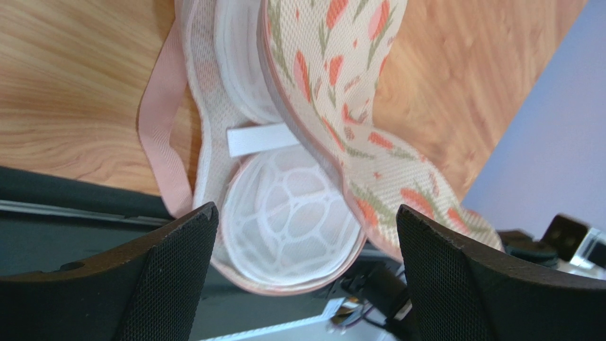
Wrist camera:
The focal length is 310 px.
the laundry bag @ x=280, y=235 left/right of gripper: Left.
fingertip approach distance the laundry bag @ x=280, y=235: 5.3 centimeters.
